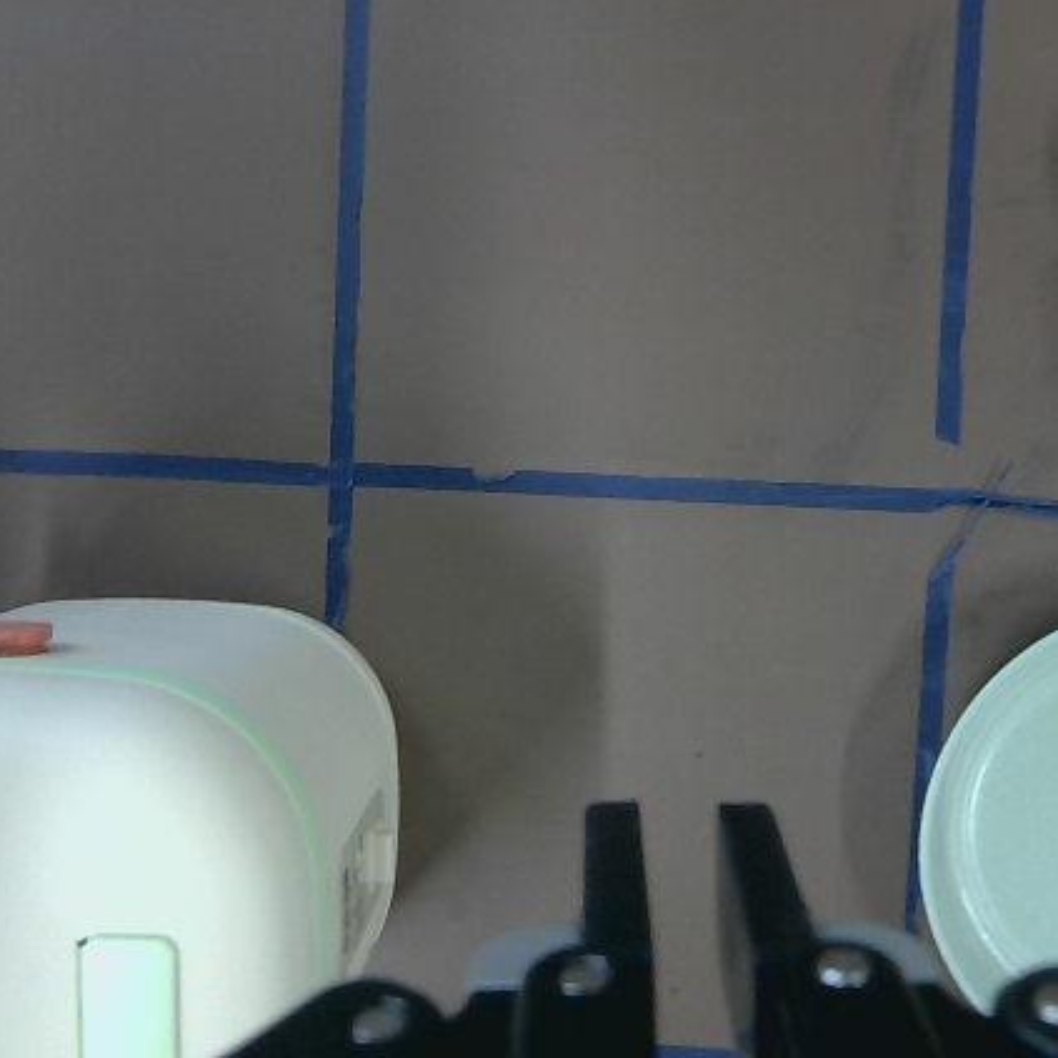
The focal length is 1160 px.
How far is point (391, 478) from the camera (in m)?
0.48
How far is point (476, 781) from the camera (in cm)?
48.6
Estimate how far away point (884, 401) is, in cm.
46.9
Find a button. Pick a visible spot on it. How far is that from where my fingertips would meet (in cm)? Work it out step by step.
Where the fingertips would meet: pixel (675, 876), depth: about 16.0 cm
Button: pixel (126, 971), depth: about 29.8 cm
Ahead = object depth - fingertip depth = 29.8 - 16.0 = 13.8 cm
Right of the fingertips: about -13.1 cm
Down from the fingertips: about 7.4 cm
Straight-line distance = sqrt(ahead^2 + right^2 + down^2) = sqrt(13.8^2 + (-13.1)^2 + 7.4^2) = 20.4 cm
